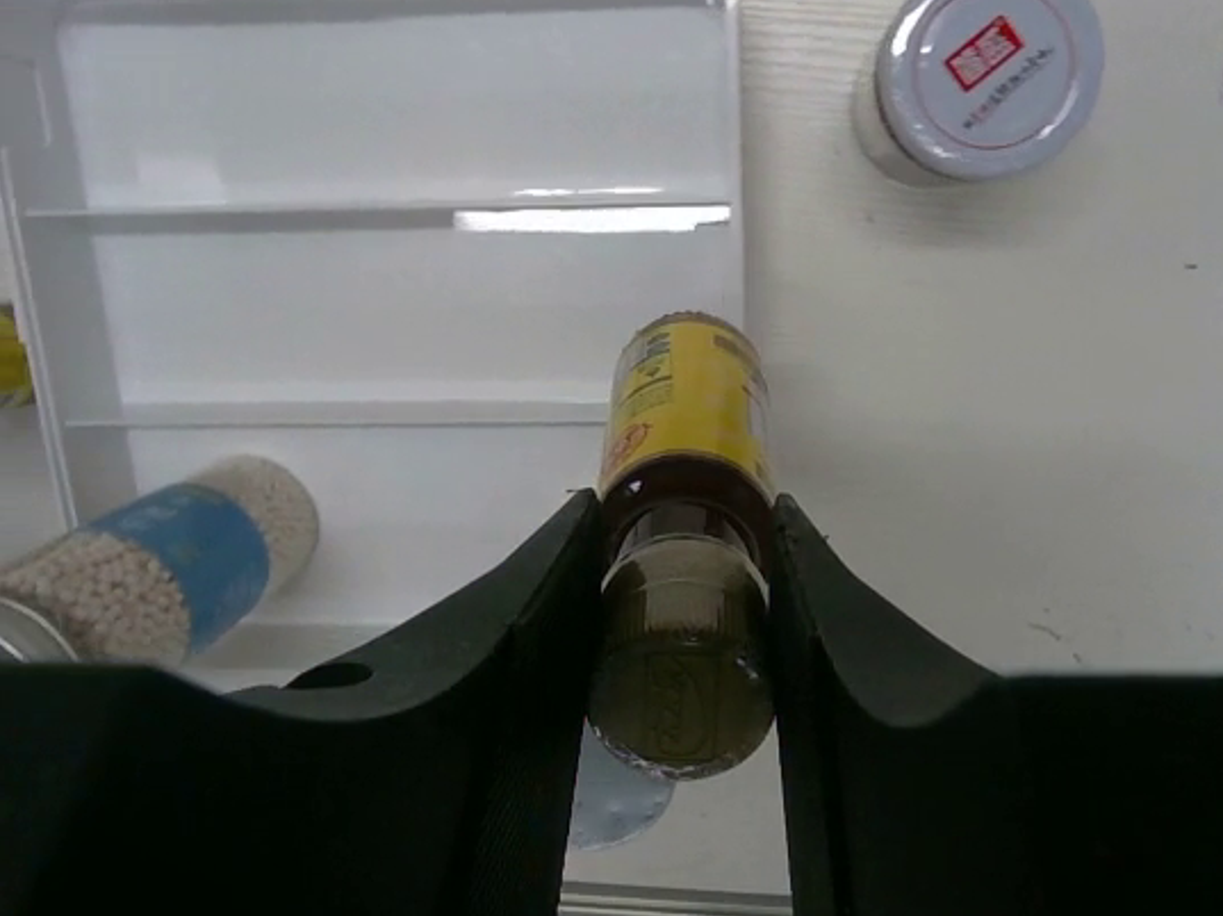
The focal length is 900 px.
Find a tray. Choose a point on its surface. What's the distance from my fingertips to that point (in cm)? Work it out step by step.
Where the fingertips would meet: pixel (687, 512), depth ≈ 14.9 cm
Tray: pixel (351, 215), depth ≈ 35.3 cm
Forward = object depth − fingertip depth = 35.3 − 14.9 = 20.4 cm
Right of the fingertips ≈ -14.2 cm
Down from the fingertips ≈ -9.5 cm
Distance = √(forward² + right² + down²) = √(20.4² + (-14.2)² + (-9.5)²) = 26.6 cm
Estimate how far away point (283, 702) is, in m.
0.03
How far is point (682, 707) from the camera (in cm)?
12.4
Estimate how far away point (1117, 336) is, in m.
0.35
